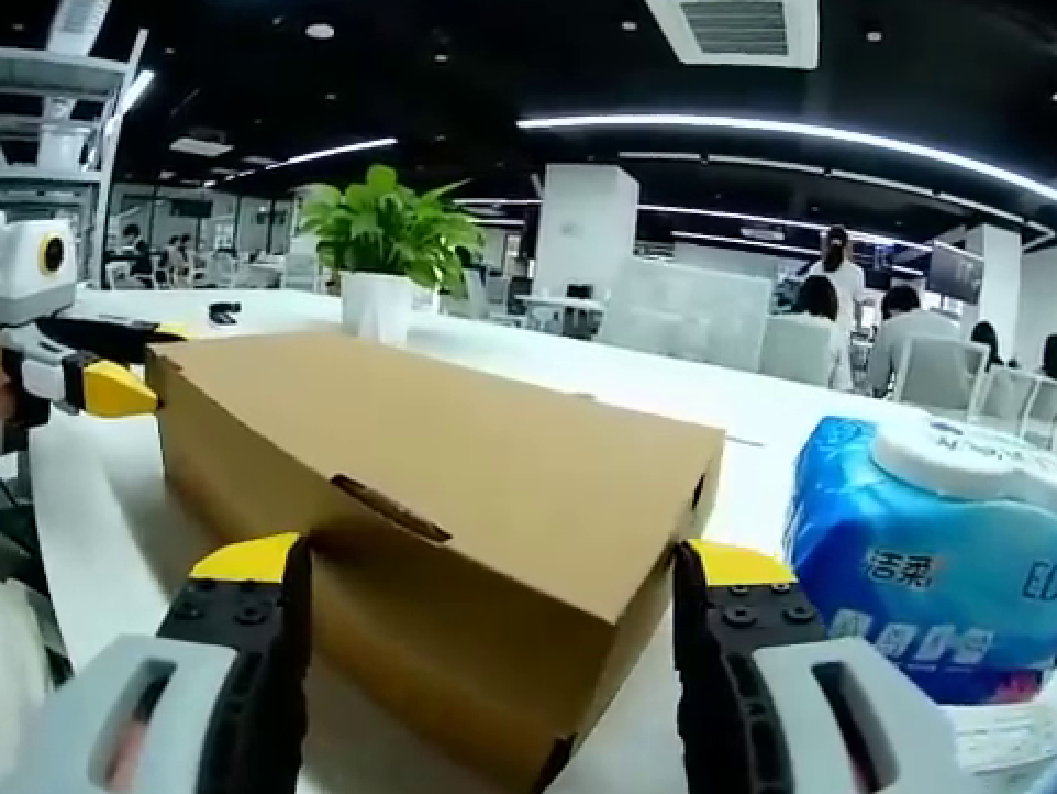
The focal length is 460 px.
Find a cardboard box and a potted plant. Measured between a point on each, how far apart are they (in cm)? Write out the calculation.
Cardboard box: pixel (495, 520), depth ~ 10.4 cm
Potted plant: pixel (392, 238), depth ~ 81.9 cm
Gap across the image ~ 27.2 cm
Depth gap = 81.9 - 10.4 = 71.5 cm
Total distance = sqrt(gap across the image**2 + depth gap**2) = sqrt(27.2**2 + 71.5**2) = 76.5 cm
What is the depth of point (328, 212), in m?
0.866
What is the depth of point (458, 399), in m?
0.196
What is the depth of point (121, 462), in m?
0.250
